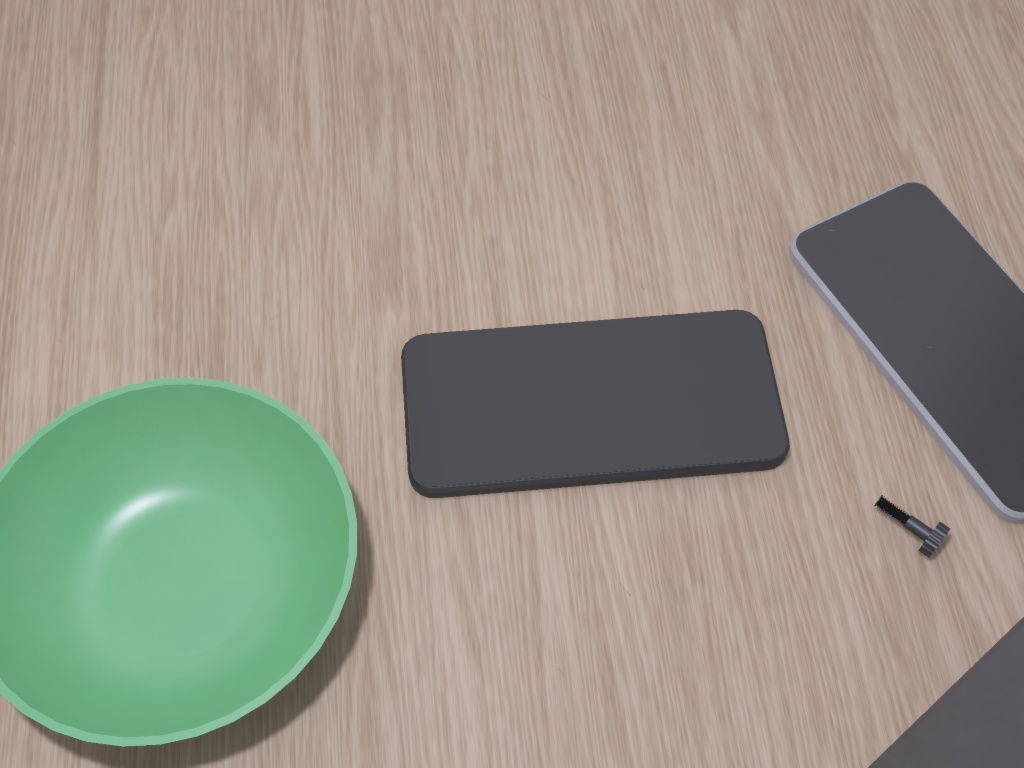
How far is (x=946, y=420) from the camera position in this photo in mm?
527

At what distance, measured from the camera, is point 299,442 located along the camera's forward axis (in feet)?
1.621

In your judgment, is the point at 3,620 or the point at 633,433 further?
the point at 633,433

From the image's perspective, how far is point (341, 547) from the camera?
1.552 feet

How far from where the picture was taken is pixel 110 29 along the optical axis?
0.649 meters

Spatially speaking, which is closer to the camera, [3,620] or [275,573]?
[3,620]

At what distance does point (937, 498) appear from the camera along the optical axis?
0.519m

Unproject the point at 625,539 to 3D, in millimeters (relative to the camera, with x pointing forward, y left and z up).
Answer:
(510, -45, -62)

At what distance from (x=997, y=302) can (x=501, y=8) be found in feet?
0.942

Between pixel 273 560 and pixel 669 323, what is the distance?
0.195 meters

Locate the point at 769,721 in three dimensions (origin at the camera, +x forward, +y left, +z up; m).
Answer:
(0.473, -0.096, -0.126)

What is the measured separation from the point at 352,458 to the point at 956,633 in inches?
9.81

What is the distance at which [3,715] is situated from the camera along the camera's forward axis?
474 millimetres

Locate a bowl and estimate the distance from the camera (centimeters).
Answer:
[168,560], 50.0 centimeters

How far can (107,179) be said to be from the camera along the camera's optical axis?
60.0cm

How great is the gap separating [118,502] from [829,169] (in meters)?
0.355

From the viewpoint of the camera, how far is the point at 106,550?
50.2 cm

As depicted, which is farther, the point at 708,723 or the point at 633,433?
the point at 633,433
